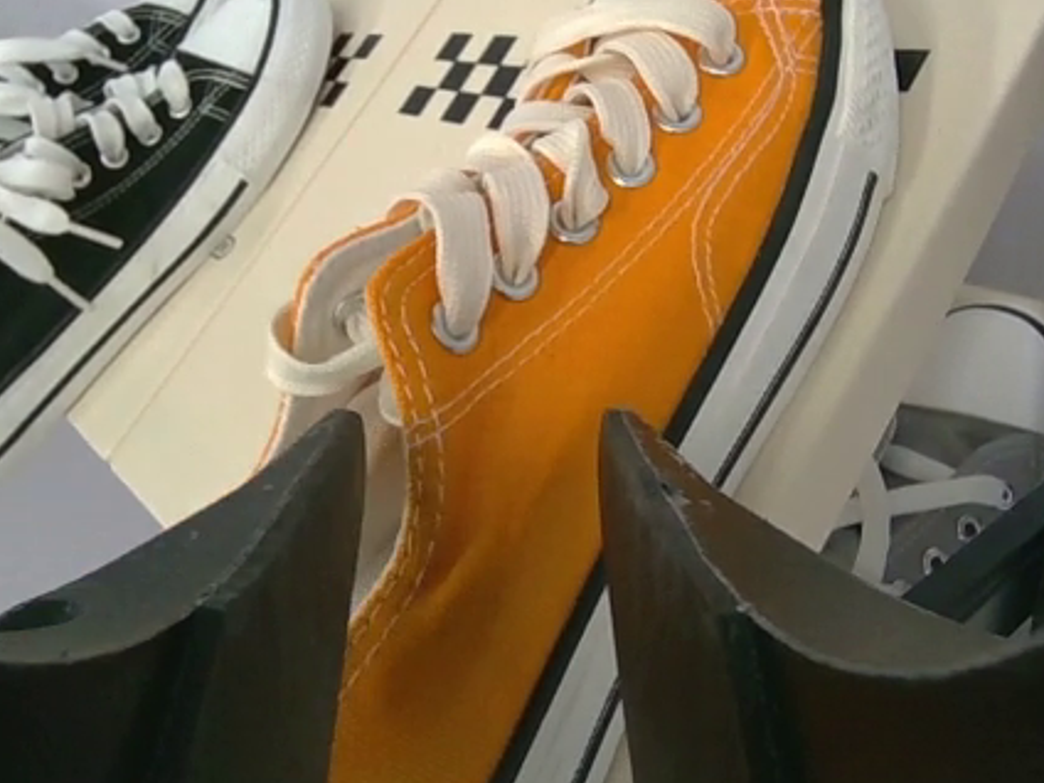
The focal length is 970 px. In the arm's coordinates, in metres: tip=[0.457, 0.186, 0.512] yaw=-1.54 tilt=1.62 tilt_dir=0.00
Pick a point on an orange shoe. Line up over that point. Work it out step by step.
Orange shoe: pixel (643, 249)
Where the gripper would land: (538, 475)
Offset right in the image ~ 0.024 m
Offset up in the image ~ 0.041 m
Image right, in the arm's axes = (cos(yaw), sin(yaw)) = (cos(-1.54), sin(-1.54)) = (0.031, -1.000)
Image up, in the arm's axes = (-sin(yaw), cos(yaw)) = (1.000, 0.031)
Move = offset right * image right + offset up * image up = 0.024 * (0.031, -1.000) + 0.041 * (1.000, 0.031) = (0.042, -0.023) m
Goal = tip + move = (0.457, 0.186) + (0.042, -0.023) = (0.499, 0.163) m
Distance to move = sqrt(0.042**2 + (-0.023)**2) = 0.048 m
Lined up to begin with (within 0.02 m)? 0.048 >= 0.02, so no
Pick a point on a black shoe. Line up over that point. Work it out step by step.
Black shoe: pixel (57, 235)
Where the gripper would land: (538, 475)
Offset right in the image ~ -0.191 m
Offset up in the image ~ 0.164 m
Image right, in the arm's axes = (cos(yaw), sin(yaw)) = (cos(-1.54), sin(-1.54)) = (0.031, -1.000)
Image up, in the arm's axes = (-sin(yaw), cos(yaw)) = (1.000, 0.031)
Move = offset right * image right + offset up * image up = -0.191 * (0.031, -1.000) + 0.164 * (1.000, 0.031) = (0.158, 0.196) m
Goal = tip + move = (0.457, 0.186) + (0.158, 0.196) = (0.615, 0.382) m
Distance to move = sqrt(0.158**2 + 0.196**2) = 0.252 m
Lined up to begin with (within 0.02 m)? 0.252 >= 0.02, so no
